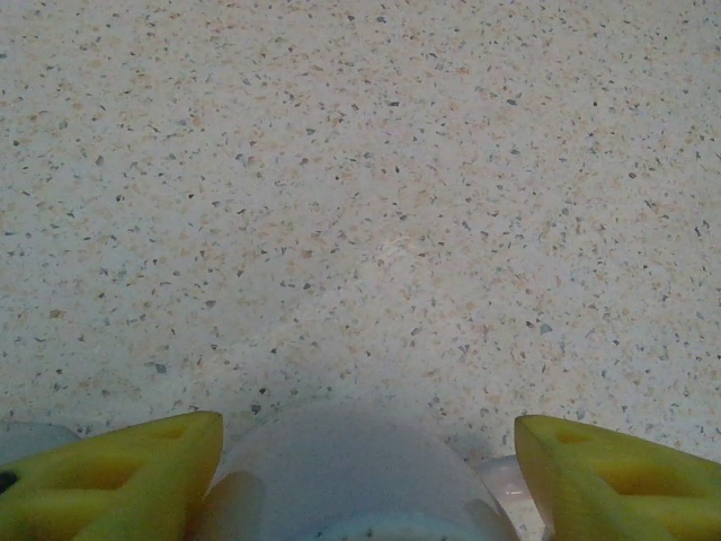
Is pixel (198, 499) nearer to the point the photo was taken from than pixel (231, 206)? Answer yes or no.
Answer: yes
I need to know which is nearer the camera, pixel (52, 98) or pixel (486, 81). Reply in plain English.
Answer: I'd say pixel (52, 98).
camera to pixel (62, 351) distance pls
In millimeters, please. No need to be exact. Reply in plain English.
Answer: 152 mm.
